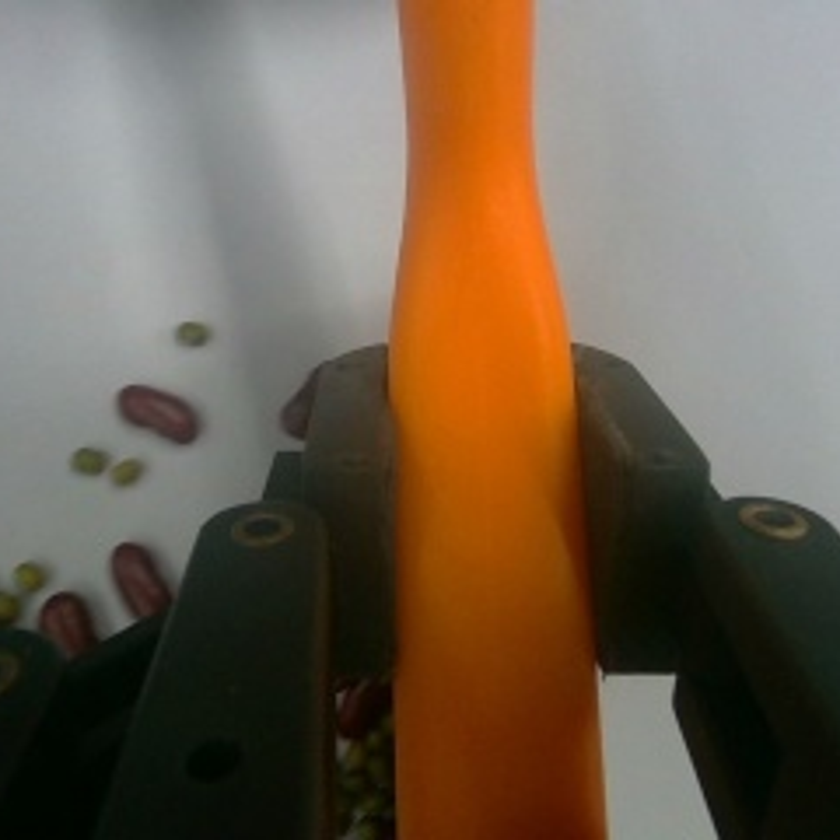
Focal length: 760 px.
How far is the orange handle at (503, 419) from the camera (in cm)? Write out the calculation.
Actual size ~ 1.9 cm
Endpoints: (393, 422), (575, 418)
Size in pixels = sqrt((575 - 393)**2 + (422 - 418)**2) = 182 px
Distance = focal length * actual size / size in pixels = 760 * 1.9 / 182 = 7.9 cm
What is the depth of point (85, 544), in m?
0.13
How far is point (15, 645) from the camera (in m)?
0.06
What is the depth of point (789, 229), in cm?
17.8
